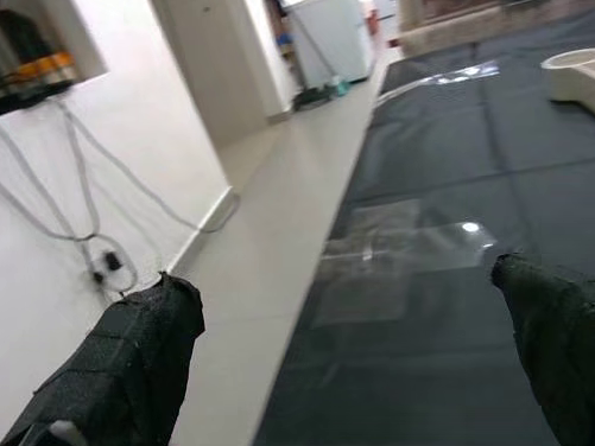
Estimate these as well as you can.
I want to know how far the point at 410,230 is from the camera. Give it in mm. about 369 mm
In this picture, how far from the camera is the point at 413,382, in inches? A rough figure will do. about 9 in
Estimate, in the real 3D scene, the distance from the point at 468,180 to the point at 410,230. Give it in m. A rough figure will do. about 0.09 m
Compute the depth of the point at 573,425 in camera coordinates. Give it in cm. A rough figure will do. about 7 cm
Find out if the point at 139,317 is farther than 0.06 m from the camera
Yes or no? yes
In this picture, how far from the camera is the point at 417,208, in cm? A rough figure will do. about 40 cm
